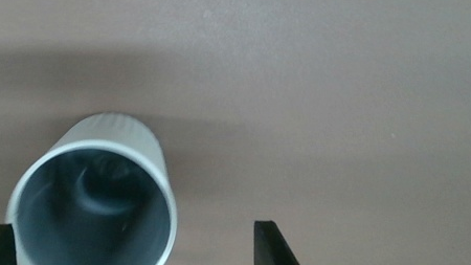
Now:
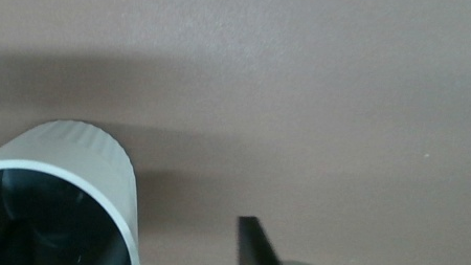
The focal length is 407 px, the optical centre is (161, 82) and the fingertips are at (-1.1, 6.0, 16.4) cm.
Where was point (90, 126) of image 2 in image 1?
[128, 116]
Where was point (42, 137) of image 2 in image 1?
[98, 126]
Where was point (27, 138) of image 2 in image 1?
[87, 127]
